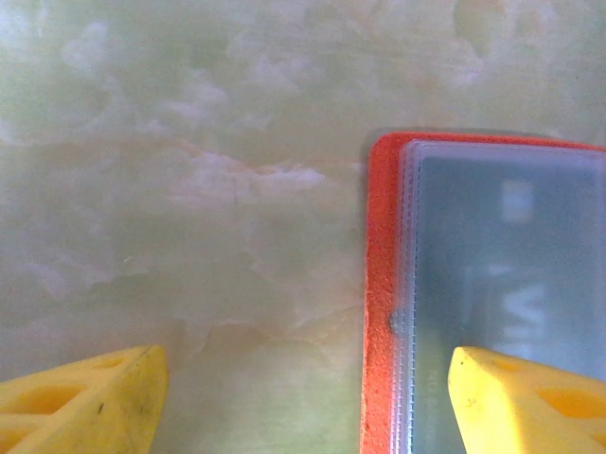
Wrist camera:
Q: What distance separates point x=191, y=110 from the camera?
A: 10 centimetres
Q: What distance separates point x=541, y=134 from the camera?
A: 11 centimetres
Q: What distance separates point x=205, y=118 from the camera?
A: 10 centimetres
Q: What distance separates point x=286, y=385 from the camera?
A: 10 centimetres
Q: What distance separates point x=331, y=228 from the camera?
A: 10 centimetres
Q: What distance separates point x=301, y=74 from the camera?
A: 10 centimetres
